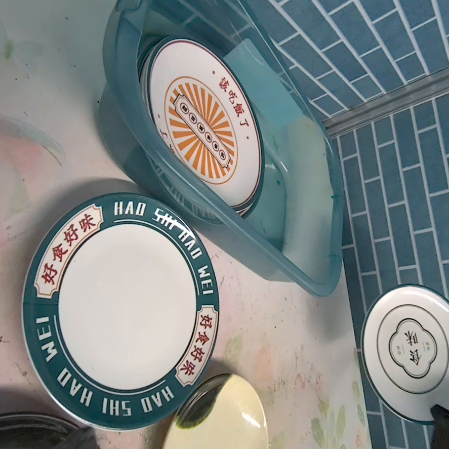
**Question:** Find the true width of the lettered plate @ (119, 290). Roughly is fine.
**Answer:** 0.18 meters or so.

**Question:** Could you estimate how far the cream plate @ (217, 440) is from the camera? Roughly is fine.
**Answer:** Maybe 0.35 meters.

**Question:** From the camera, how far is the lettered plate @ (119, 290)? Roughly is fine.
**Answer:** About 0.29 meters.

